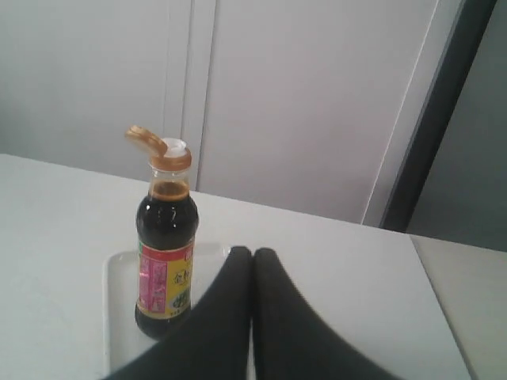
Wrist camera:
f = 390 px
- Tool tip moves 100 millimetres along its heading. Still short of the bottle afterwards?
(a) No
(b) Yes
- (b)
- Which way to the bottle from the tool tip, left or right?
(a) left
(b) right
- (a)
